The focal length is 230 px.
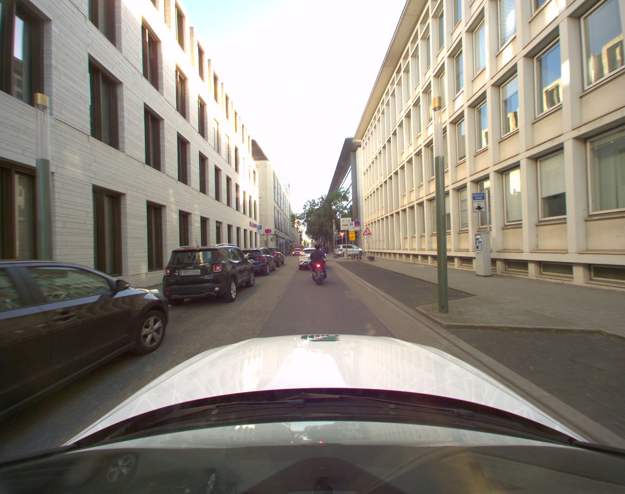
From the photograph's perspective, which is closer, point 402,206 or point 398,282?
point 398,282

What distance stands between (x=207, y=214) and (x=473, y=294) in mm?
15088

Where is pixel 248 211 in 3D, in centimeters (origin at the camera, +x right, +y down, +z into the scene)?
(-764, -378, 2625)

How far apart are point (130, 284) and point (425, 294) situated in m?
6.92

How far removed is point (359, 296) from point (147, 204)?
9513mm

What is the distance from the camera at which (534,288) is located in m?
6.28

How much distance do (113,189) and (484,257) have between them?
13.5 m

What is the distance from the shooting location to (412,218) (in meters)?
16.4

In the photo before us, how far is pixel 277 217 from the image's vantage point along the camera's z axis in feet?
166

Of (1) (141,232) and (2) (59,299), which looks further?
(1) (141,232)

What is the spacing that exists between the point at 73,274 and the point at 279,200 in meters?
51.5

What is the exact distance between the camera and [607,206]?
6056 millimetres

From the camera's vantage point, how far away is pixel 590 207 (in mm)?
6109

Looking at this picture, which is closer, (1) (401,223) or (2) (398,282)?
(2) (398,282)

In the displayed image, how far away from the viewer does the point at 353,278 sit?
37.8ft

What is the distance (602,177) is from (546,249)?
2.20 m

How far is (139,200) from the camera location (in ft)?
30.7

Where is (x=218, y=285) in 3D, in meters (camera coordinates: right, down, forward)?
(-2.65, 1.07, 6.32)

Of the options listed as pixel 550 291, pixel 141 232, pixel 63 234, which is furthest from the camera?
pixel 141 232

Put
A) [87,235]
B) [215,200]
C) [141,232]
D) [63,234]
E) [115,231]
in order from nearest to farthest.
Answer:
[63,234]
[87,235]
[115,231]
[141,232]
[215,200]

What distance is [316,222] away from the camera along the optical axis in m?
42.4

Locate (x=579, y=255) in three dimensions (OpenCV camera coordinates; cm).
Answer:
(683, 26, 608)

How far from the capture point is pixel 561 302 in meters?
5.03
